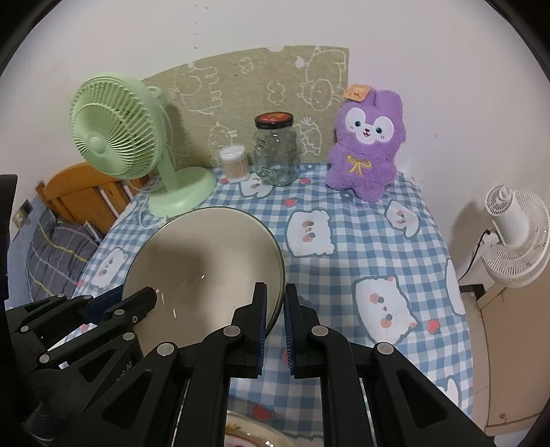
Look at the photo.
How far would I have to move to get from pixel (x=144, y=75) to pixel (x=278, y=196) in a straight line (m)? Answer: 0.445 m
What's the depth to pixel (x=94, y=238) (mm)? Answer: 730 mm
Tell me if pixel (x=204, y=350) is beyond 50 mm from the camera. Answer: yes
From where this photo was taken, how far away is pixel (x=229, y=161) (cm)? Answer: 41.4 cm
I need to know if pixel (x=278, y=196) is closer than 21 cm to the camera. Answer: no
